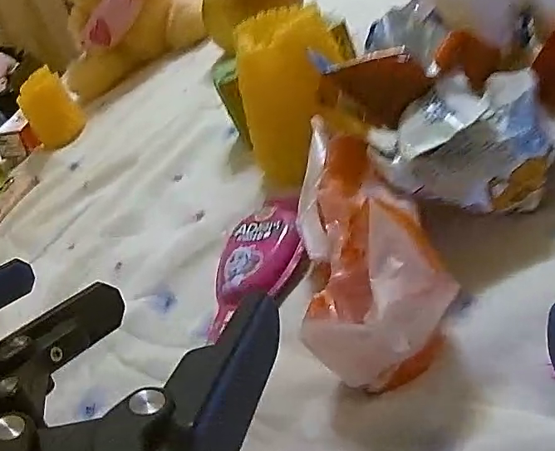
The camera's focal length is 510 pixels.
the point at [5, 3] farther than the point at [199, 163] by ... 139.3cm
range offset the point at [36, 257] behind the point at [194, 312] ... 11.6cm
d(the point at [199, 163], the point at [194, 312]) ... 12.3cm
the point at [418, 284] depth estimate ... 13.0cm
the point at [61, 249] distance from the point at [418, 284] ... 26.8cm
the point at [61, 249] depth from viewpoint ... 32.6cm
